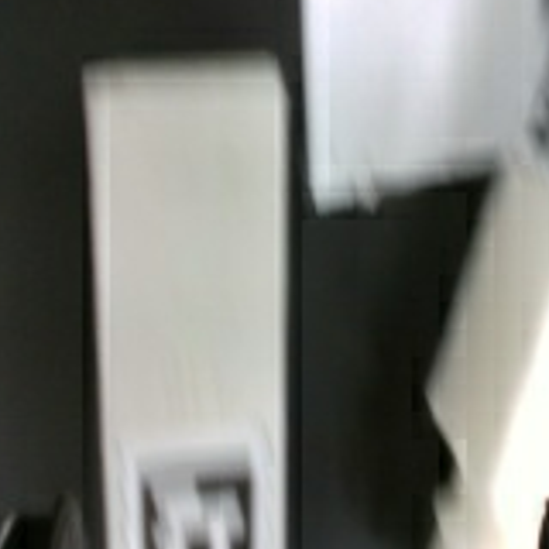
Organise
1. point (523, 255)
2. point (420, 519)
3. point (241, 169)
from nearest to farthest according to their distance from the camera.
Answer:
point (241, 169), point (523, 255), point (420, 519)

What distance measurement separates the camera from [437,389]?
0.12m

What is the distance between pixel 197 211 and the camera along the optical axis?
0.09 m

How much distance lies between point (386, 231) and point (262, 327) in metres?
0.04

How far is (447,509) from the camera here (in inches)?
4.77

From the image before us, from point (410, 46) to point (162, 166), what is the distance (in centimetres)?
5.8

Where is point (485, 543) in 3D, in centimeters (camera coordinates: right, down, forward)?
(4.4, 3.1, 11.3)

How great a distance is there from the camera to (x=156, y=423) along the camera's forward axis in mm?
93

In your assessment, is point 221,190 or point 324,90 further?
point 324,90

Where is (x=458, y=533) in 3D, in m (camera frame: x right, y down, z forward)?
(0.040, 0.031, 0.117)

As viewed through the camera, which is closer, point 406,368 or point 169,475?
point 169,475

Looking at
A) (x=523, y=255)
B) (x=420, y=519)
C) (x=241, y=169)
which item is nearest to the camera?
(x=241, y=169)

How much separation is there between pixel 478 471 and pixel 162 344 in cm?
6.5

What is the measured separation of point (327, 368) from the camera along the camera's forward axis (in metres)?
0.13

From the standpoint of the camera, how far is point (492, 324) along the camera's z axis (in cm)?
11.4

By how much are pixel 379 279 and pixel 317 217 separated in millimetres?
17

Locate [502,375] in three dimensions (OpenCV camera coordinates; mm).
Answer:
(46, 11, 109)

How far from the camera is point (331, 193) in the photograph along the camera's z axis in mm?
120

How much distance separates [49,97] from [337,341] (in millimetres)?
69

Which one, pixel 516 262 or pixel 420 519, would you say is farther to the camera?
pixel 420 519

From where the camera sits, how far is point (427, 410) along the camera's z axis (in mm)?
129

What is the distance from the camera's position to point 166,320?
0.09 m
